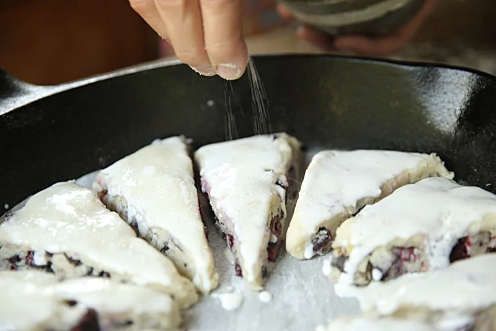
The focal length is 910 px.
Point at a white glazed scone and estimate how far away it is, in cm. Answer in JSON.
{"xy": [349, 192], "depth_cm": 50.9}
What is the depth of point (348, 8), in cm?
63.1
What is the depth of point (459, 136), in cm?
54.1
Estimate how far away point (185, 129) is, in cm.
59.0
